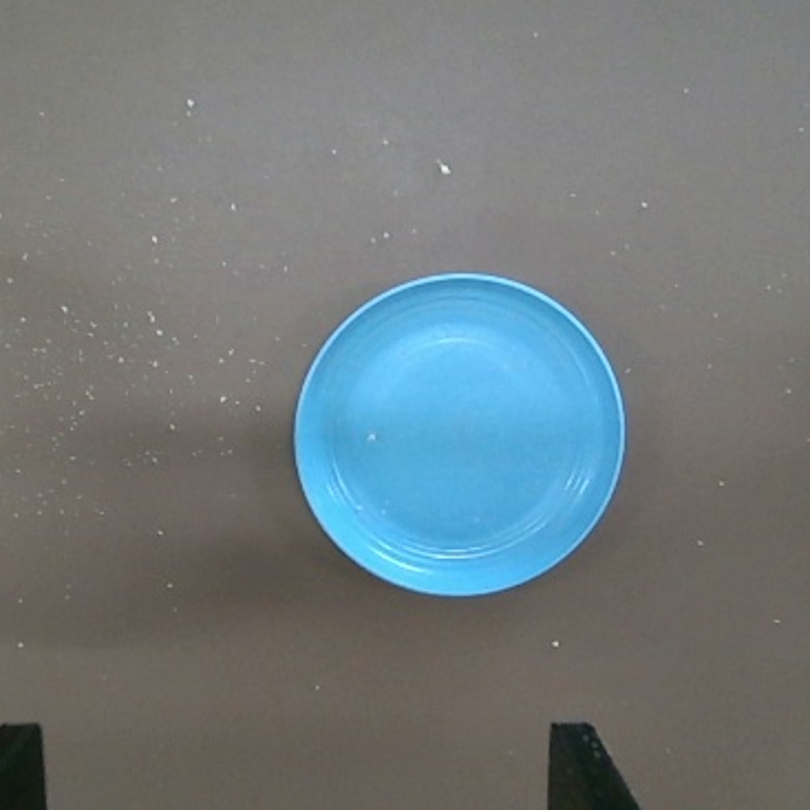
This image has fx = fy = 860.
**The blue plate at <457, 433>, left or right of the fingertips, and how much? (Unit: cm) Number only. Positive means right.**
7.4

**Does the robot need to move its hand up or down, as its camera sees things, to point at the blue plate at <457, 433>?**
up

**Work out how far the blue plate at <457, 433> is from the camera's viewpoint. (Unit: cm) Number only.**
53.1

